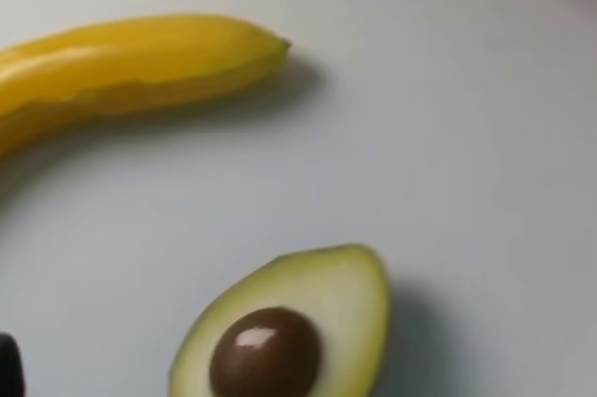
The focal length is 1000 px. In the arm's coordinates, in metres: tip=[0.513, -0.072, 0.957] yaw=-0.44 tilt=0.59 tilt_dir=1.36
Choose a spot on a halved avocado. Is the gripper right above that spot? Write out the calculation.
Halved avocado: at (283, 364)
Spot straight below the gripper: (492, 316)
Error right in the image ≈ -0.066 m
Error up in the image ≈ -0.013 m
Image right, in the arm's axes = (cos(yaw), sin(yaw)) = (cos(-0.44), sin(-0.44)) = (0.905, -0.426)
Image up, in the arm's axes = (-sin(yaw), cos(yaw)) = (0.426, 0.905)
Move = error right * image right + error up * image up = -0.066 * (0.905, -0.426) + (-0.013) * (0.426, 0.905) = (-0.065, 0.016) m
Target = tip + move = (0.513, -0.072) + (-0.065, 0.016) = (0.448, -0.056) m
Length of the move = sqrt((-0.065)^2 + 0.016^2) = 0.067 m
Lined up (within 0.02 m)? 0.067 >= 0.02, so no
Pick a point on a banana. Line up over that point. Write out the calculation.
Banana: at (49, 98)
Spot straight below the gripper: (492, 316)
Error right in the image ≈ -0.153 m
Error up in the image ≈ 0.078 m
Image right, in the arm's axes = (cos(yaw), sin(yaw)) = (cos(-0.44), sin(-0.44)) = (0.905, -0.426)
Image up, in the arm's axes = (-sin(yaw), cos(yaw)) = (0.426, 0.905)
Move = error right * image right + error up * image up = -0.153 * (0.905, -0.426) + 0.078 * (0.426, 0.905) = (-0.105, 0.136) m
Target = tip + move = (0.513, -0.072) + (-0.105, 0.136) = (0.408, 0.064) m
Length of the move = sqrt((-0.105)^2 + 0.136^2) = 0.172 m
Lined up to begin with (within 0.02 m)? 0.172 >= 0.02, so no
